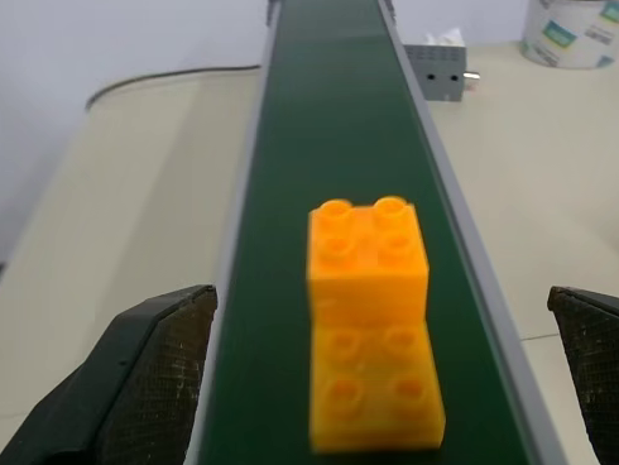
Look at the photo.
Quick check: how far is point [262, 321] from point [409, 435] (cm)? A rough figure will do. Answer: 5 cm
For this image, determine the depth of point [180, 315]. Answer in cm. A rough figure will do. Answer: 9 cm
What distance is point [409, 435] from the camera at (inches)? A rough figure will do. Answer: 4 in
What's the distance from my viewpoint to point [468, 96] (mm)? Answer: 441 mm
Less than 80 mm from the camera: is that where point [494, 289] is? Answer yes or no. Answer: no
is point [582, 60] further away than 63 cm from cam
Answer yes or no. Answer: no
